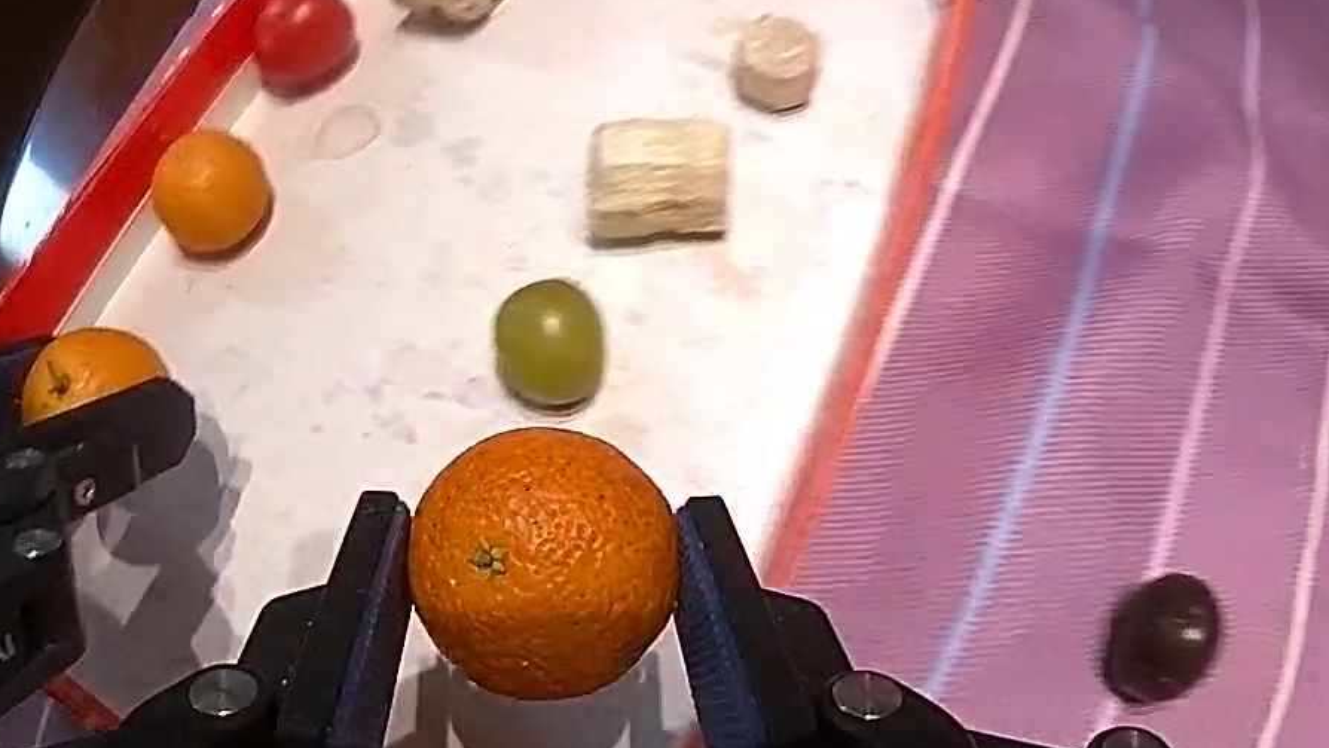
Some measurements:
Q1. If I want a cropped picture showing the banana chunk located at 659,177 without the red fruit located at 304,36, should I cut from the right or left side?
A1. left

Q2. If a person described the banana chunk located at 659,177 as being to the left of the red fruit located at 304,36 here, did they make an error?
A2. yes

